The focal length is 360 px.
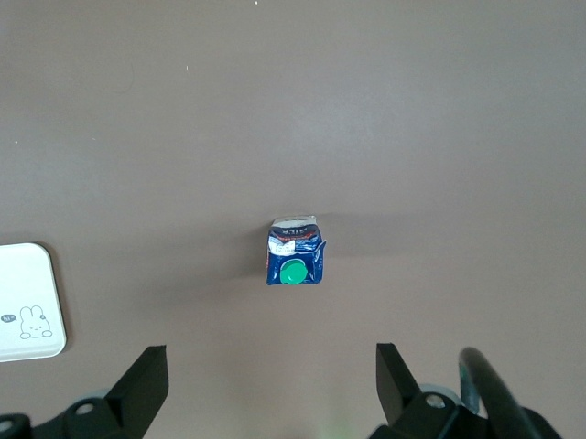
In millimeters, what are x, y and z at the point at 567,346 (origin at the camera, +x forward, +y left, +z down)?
(676, -524, 241)

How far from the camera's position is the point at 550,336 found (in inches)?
26.48

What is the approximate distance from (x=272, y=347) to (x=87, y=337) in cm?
35.2

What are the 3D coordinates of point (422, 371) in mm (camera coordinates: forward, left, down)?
(682, -247, 293)

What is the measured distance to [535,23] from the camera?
58.7cm

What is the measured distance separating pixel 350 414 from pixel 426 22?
73.2cm

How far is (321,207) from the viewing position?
63.3cm

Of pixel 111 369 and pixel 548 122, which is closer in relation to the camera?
pixel 548 122

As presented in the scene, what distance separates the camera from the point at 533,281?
0.66 metres

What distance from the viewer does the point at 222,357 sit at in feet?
2.22

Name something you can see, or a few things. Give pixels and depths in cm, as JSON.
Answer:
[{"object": "tray", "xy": [27, 294], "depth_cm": 64.8}, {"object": "milk", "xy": [294, 254], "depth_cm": 44.0}]

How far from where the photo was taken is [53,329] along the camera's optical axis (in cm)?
65.8

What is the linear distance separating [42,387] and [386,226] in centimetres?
72.9

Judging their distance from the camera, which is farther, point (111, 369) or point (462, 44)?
point (111, 369)

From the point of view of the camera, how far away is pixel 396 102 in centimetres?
60.6

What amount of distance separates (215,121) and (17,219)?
40.2 cm

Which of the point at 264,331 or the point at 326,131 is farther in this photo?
the point at 264,331

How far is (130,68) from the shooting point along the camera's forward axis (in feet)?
1.95
